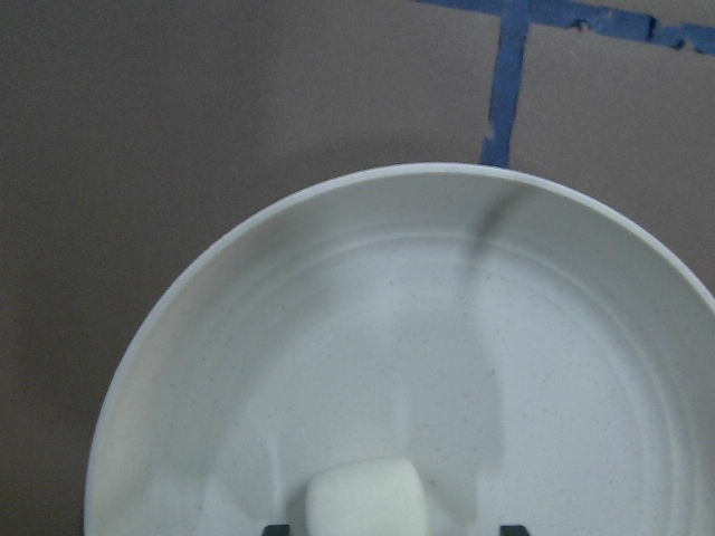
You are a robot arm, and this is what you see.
Depth estimate for the spot at pixel column 609, row 316, please. Write numbers in words.
Seven inches
From the camera, how far is the spot at pixel column 364, row 270? Write numbers in words.
Seven inches
The spot at pixel column 609, row 316 is how far from the spot at pixel column 287, row 180? Write numbers in words.
Five inches
What is the distance between the camera and the spot at pixel column 287, row 180? Write numbers in words.
Seven inches
